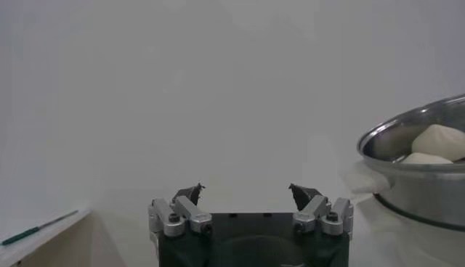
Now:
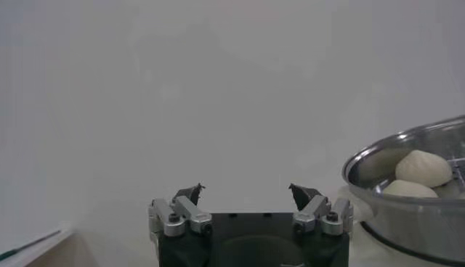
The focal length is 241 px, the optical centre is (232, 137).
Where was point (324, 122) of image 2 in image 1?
[337, 100]
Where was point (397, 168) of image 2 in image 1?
[413, 143]
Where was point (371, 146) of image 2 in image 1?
[388, 121]
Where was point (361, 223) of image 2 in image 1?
[376, 196]
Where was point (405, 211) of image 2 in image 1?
[424, 180]
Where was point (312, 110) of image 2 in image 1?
[324, 89]
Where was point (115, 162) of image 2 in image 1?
[128, 143]
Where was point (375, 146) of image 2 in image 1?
[393, 122]
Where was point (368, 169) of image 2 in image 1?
[384, 145]
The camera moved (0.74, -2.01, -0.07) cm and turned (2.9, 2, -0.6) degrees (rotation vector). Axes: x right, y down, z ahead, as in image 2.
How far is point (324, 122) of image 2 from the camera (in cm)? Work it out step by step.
Same point in image 1: (337, 100)
Lens distortion: small
With the camera's turn undone = (337, 100) rotated by (-2.9, -2, 0.6) degrees = (327, 114)
Disparity in y = 114 − 122 = -8 px, too small to triangulate
Estimated depth ≈ 63.5 cm
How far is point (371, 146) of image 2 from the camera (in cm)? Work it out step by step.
Same point in image 1: (388, 121)
Lens distortion: small
With the camera's turn undone = (388, 121) rotated by (-2.9, -2, 0.6) degrees = (376, 135)
Disparity in y = 135 − 146 = -11 px
Pixels from centre = 135 − 137 = -2 px
Depth = (focal length × move down − pixels from centre × move ahead) / disparity = (241 × (-2.01) − (-2) × (-0.07)) / (-11) = (-484.41 − 0.14) / (-11) = -484.55 / (-11) = 44.1 cm
